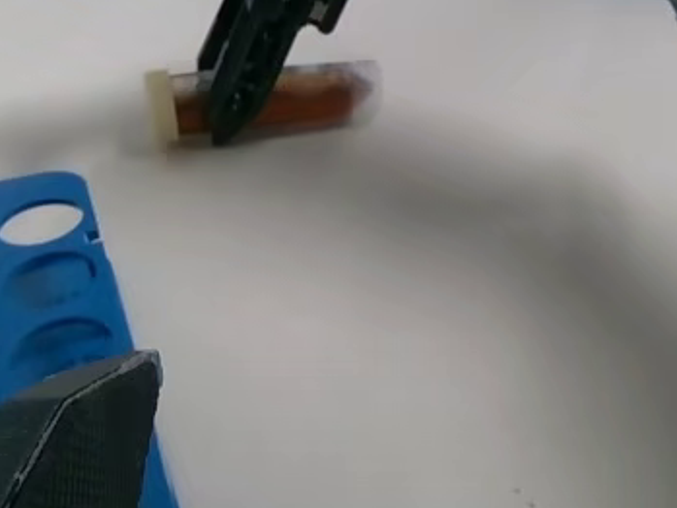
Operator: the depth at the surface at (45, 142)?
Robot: 39.7 cm.
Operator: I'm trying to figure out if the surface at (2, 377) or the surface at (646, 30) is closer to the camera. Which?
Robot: The surface at (2, 377), it seems.
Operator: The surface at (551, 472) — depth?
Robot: The depth is 22.1 cm.
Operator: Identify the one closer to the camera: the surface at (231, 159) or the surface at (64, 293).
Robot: I'd say the surface at (64, 293).
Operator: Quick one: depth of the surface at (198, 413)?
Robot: I'd say 24.6 cm.
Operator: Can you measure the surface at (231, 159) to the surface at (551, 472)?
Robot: About 22.2 cm.
